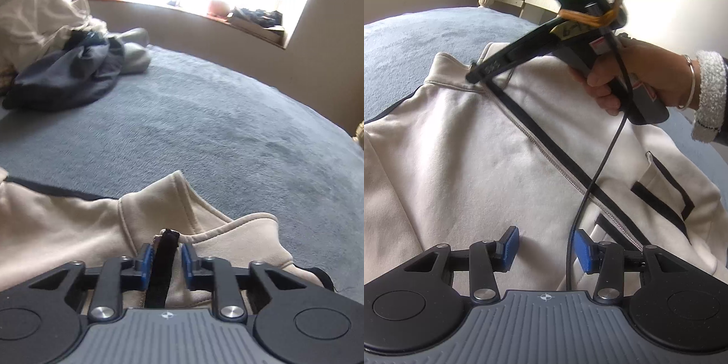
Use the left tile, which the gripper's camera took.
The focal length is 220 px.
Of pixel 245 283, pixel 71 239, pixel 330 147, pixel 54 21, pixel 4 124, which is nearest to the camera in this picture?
pixel 245 283

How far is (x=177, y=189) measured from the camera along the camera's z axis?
0.591 ft

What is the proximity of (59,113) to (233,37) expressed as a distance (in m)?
1.206

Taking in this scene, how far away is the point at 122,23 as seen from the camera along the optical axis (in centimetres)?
111.1

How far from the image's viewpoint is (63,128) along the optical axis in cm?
25.9

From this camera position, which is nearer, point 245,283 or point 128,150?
point 245,283

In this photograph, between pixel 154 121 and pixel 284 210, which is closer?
pixel 284 210

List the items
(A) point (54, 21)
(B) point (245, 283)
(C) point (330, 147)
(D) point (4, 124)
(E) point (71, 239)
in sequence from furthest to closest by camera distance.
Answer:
1. (C) point (330, 147)
2. (A) point (54, 21)
3. (D) point (4, 124)
4. (E) point (71, 239)
5. (B) point (245, 283)

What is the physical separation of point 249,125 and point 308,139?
0.173m

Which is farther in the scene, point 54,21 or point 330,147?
point 330,147

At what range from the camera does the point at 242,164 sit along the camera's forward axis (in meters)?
0.302

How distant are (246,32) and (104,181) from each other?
4.269ft

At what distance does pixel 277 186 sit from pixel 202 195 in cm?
12.3

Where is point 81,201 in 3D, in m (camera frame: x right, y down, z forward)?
(-0.087, 0.016, 0.180)

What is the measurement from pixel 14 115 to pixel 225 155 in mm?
316

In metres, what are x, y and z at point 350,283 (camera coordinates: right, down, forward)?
(0.230, 0.129, 0.212)

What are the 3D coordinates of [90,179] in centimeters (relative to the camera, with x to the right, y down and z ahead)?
(-9.4, -0.4, 21.6)

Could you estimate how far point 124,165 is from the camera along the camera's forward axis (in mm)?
242

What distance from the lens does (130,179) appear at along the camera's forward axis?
23.1 centimetres

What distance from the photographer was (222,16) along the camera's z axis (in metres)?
1.258

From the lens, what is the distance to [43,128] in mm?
250

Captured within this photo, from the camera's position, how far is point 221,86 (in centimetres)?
50.0

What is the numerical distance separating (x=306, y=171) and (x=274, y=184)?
0.346 ft
